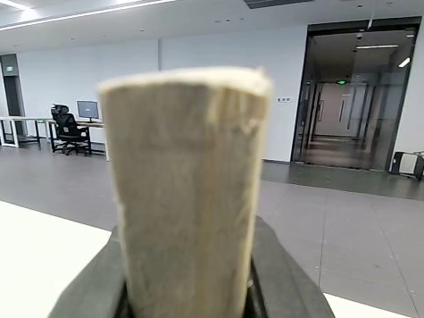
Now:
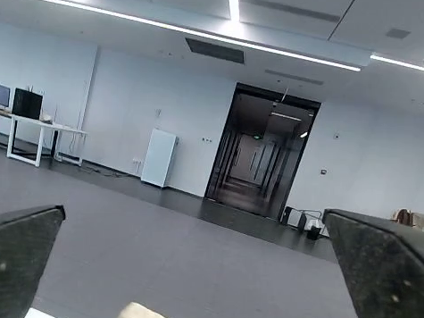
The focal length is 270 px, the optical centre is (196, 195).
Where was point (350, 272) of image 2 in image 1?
on the gripper
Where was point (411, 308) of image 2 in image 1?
on the gripper
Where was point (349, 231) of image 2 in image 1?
on the gripper
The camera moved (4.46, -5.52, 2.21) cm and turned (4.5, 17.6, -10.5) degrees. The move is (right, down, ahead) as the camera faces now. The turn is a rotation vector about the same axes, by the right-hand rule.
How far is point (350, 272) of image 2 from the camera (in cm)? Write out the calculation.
Match in image 1: it moves with the camera, so can't triangulate
Depth ≈ 8.3 cm
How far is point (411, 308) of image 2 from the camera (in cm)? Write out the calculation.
Match in image 1: it moves with the camera, so can't triangulate
Depth ≈ 6.0 cm
